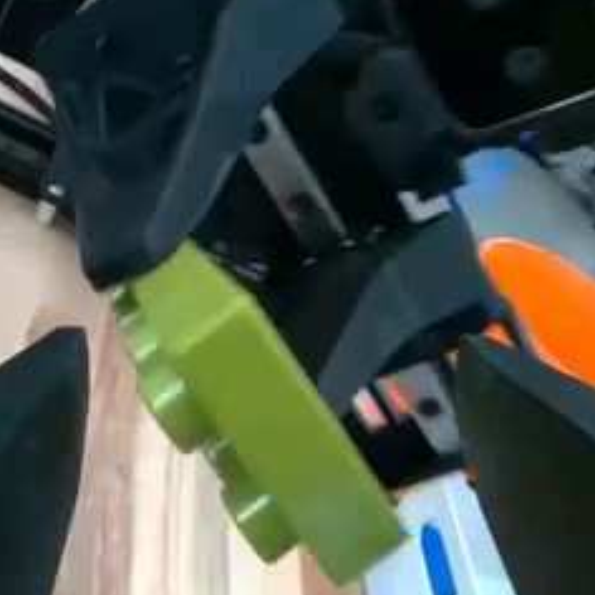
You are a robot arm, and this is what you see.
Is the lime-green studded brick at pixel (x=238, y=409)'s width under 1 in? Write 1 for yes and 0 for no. 1
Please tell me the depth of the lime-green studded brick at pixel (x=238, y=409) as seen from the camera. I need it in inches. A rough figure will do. ~3 in
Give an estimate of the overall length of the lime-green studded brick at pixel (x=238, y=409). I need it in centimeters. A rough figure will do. ~4 cm
